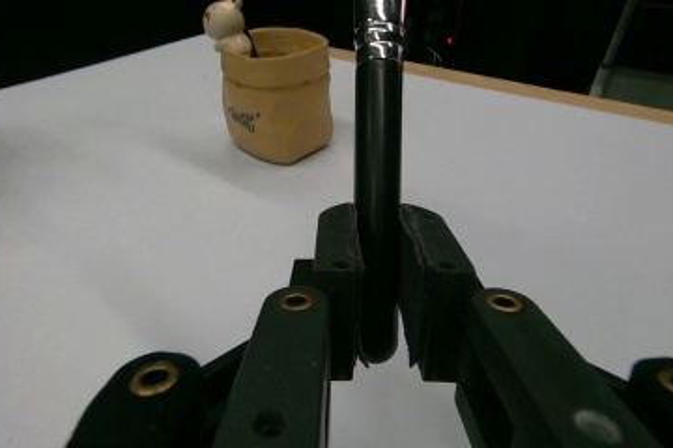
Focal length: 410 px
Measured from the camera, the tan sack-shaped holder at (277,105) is 26.8cm away.
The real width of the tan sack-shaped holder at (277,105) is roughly 7.5cm.
